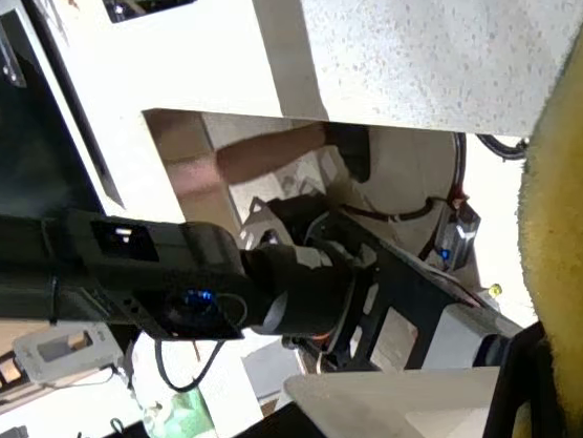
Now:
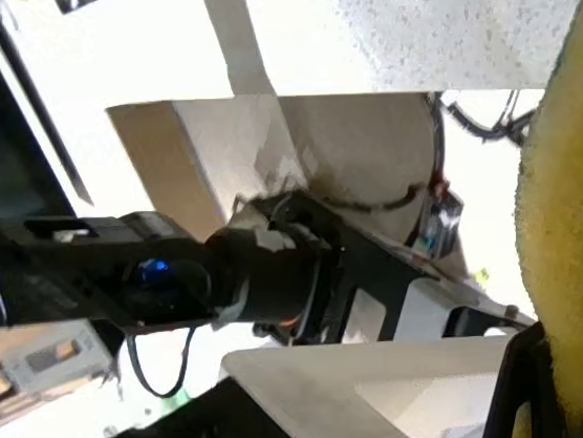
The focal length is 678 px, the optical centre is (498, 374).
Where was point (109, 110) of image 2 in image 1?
[145, 112]
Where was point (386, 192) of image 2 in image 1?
[404, 202]
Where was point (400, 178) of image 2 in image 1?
[418, 189]
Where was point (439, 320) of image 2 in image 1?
[471, 347]
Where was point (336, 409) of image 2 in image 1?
[390, 437]
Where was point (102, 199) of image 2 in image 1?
[130, 198]
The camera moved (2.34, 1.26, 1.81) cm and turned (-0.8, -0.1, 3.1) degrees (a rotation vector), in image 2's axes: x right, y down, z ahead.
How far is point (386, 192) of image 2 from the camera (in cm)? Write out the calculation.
Match in image 1: (404, 202)
Lens distortion: small
Without the rotation = (404, 202) rotated by (0.8, 0.1, -3.1) degrees = (395, 197)
Disparity in x = 395 - 386 = 9 px, too small to triangulate
Estimated depth ≈ 203.9 cm
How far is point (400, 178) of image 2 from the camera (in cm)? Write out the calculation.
Match in image 1: (418, 189)
Lens distortion: small
Without the rotation = (418, 189) rotated by (0.8, 0.1, -3.1) degrees = (409, 183)
Disparity in x = 409 - 400 = 9 px, too small to triangulate
Estimated depth ≈ 197.0 cm
